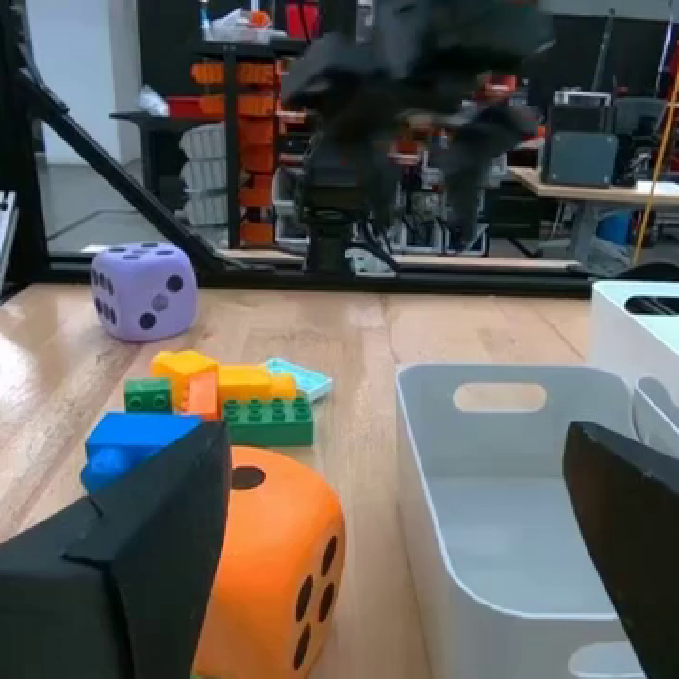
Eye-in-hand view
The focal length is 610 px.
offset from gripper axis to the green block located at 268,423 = left by 6.3cm, down by 14.2cm
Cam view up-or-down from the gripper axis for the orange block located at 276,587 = down
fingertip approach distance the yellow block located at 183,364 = 31.7cm
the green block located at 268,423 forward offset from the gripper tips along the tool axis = 27.6cm
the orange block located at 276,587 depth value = 21.5cm
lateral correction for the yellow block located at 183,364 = left
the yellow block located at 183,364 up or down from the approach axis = down
